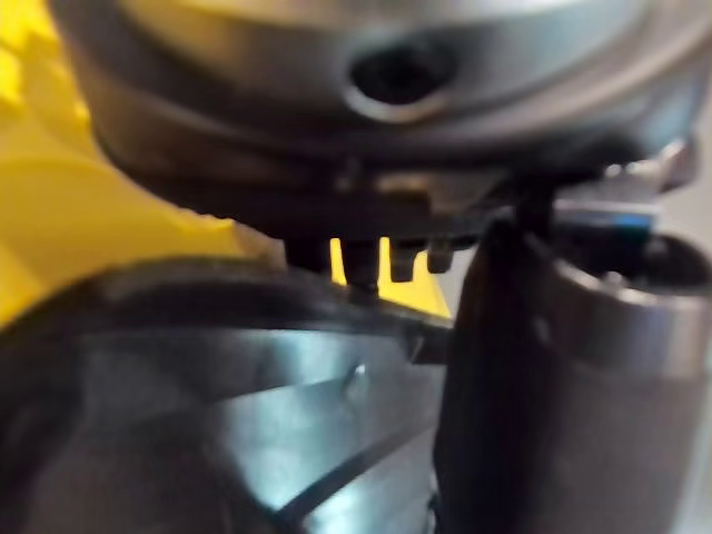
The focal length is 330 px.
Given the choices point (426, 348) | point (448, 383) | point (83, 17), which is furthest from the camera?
point (426, 348)

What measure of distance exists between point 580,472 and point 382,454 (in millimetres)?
57

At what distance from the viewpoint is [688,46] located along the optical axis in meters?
0.041

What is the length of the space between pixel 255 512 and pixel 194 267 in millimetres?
55

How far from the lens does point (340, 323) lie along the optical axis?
0.086m

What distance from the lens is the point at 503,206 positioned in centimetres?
6.1

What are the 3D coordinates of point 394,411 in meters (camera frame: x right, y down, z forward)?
(0.007, 0.037, 0.097)

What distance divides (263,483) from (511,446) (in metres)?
0.055

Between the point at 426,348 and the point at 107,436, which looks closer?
the point at 107,436

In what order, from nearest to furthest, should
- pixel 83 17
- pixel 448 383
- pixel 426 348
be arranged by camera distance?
pixel 83 17 → pixel 448 383 → pixel 426 348

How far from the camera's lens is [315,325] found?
0.268ft

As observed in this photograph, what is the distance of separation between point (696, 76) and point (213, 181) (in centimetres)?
7.5

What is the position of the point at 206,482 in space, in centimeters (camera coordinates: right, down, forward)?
(-3.4, 4.0, 6.8)

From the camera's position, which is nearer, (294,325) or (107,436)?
(107,436)

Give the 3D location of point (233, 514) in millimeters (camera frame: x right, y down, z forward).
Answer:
(-29, 48, 70)

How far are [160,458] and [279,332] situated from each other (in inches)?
1.23

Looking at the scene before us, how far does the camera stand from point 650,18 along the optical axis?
0.038 meters

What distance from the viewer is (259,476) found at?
2.94 inches

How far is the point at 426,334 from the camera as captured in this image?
0.105 metres

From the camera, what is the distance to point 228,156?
0.176 feet

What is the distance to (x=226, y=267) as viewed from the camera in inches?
2.79

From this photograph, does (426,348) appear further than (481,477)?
Yes
